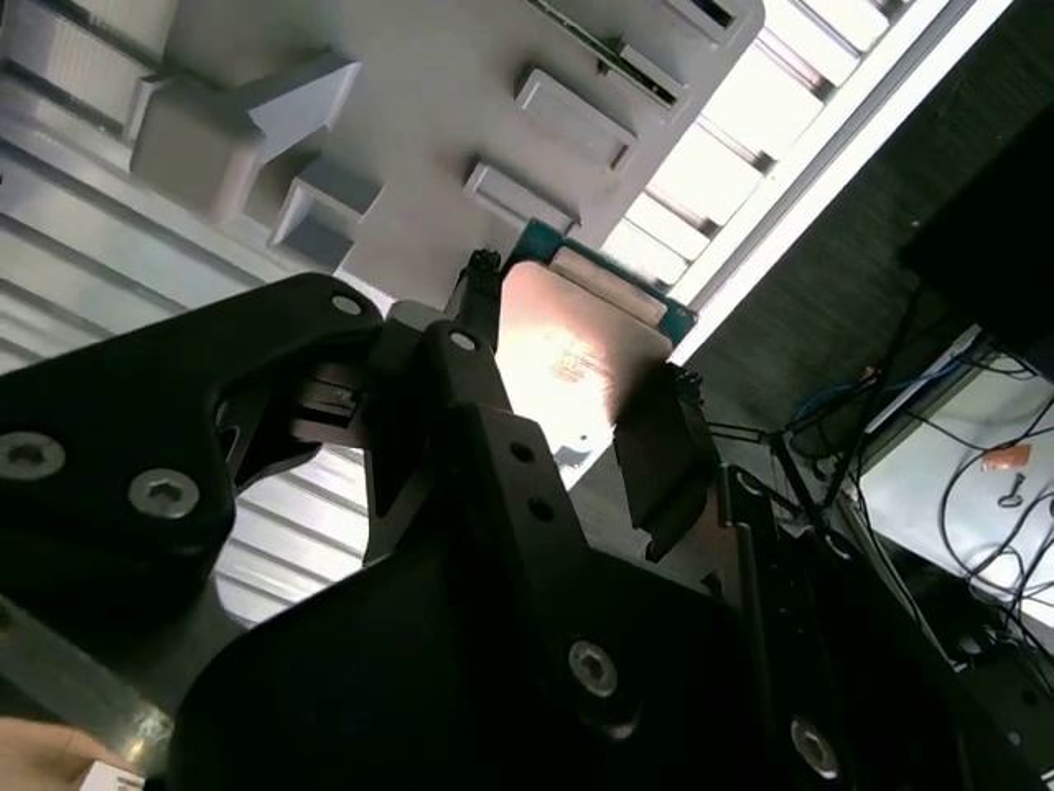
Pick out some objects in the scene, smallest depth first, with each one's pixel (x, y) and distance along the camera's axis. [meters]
metal screw: [590, 664], 0.063 m
metal screw: [160, 493], 0.063 m
metal screw: [807, 740], 0.066 m

